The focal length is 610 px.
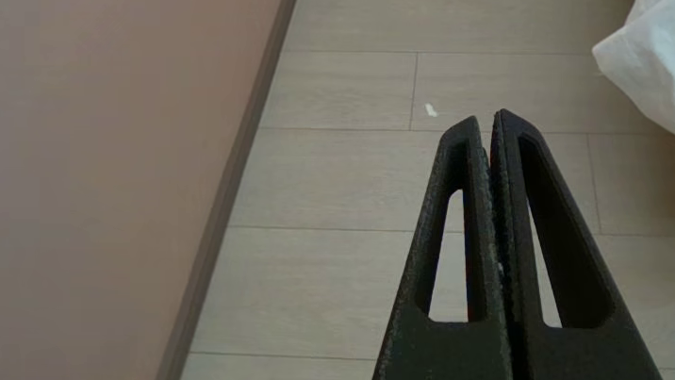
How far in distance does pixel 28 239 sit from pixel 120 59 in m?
0.22

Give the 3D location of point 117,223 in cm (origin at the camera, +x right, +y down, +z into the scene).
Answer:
(-22.9, 3.5, 70.0)

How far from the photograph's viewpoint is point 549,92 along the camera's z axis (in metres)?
1.03

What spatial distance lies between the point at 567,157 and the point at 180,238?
582mm

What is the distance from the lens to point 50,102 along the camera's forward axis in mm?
584

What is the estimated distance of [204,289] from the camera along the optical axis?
0.90 meters

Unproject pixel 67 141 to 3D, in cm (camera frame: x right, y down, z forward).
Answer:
(-24.4, -4.5, 61.0)

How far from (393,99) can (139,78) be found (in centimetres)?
47.0

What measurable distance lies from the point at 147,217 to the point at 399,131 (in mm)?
436

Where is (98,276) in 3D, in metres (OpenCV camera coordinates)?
(-0.237, 0.087, 0.671)

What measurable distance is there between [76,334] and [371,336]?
0.35 m

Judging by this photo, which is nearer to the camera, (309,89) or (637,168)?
(637,168)

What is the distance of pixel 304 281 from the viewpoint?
88.4cm

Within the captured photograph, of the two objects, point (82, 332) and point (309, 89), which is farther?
point (309, 89)

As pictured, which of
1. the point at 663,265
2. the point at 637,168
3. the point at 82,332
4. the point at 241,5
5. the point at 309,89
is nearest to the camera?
the point at 82,332

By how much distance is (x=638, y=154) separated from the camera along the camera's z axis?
91.3cm

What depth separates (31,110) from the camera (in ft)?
1.85

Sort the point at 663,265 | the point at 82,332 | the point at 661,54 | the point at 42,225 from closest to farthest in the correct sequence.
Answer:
the point at 661,54, the point at 42,225, the point at 82,332, the point at 663,265

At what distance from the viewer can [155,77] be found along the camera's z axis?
756 millimetres

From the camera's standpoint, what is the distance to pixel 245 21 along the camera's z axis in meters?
1.01

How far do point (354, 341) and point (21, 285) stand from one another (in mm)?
401

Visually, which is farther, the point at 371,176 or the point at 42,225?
the point at 371,176

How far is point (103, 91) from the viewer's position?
660 mm
